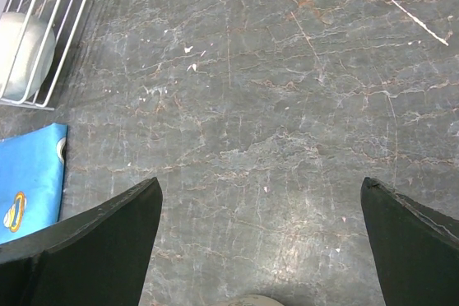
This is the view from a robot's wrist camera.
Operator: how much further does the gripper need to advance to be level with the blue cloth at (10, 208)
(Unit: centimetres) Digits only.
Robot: 13.3
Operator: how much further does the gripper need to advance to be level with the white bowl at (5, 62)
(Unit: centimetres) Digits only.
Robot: 25.6
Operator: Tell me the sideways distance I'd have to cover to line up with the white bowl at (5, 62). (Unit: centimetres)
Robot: left: 30.2
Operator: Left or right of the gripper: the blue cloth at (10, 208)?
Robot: left
